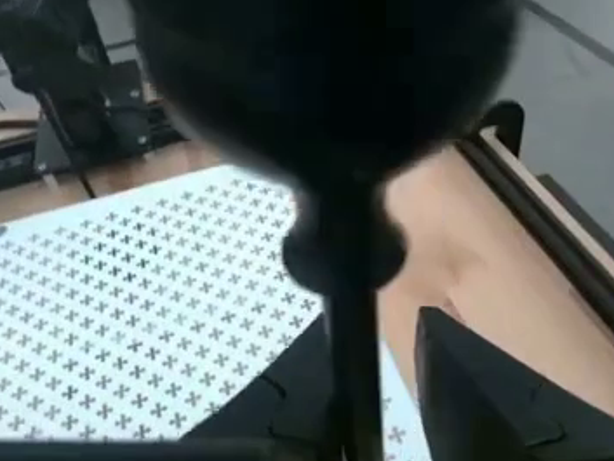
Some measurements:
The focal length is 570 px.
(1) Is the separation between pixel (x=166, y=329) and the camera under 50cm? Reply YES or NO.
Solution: YES
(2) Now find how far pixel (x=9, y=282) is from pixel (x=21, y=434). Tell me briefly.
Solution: Between pixel (x=21, y=434) and pixel (x=9, y=282), the distance is 102mm.
